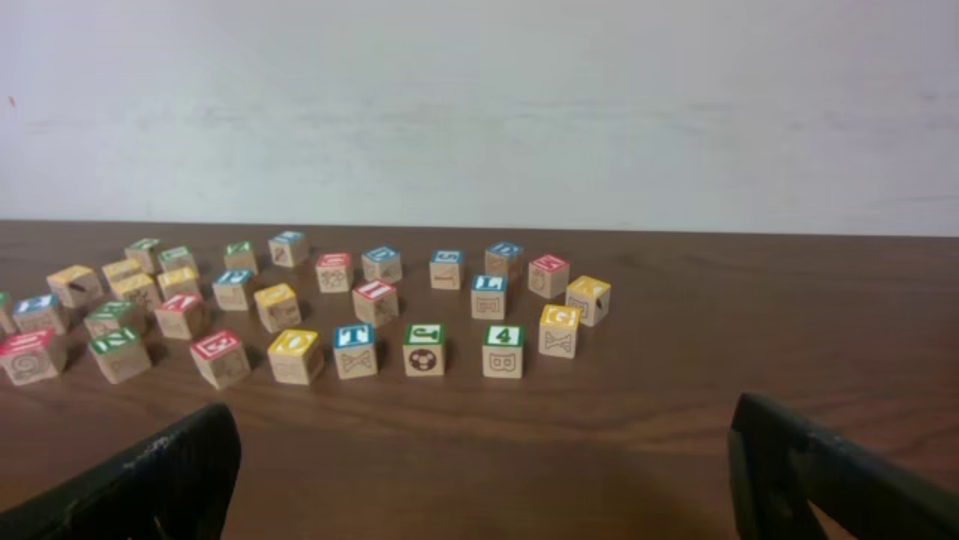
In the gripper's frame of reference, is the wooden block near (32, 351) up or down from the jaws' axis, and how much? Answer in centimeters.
14.6 down
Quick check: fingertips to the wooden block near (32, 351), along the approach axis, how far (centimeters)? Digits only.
24.2
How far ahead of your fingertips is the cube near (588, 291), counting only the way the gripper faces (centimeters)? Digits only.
31.3
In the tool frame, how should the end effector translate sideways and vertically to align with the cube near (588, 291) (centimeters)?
9.8 right, 12.7 down
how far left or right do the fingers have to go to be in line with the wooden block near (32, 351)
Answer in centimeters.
34.9 left
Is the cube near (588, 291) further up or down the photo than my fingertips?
up
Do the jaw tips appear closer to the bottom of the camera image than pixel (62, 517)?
no
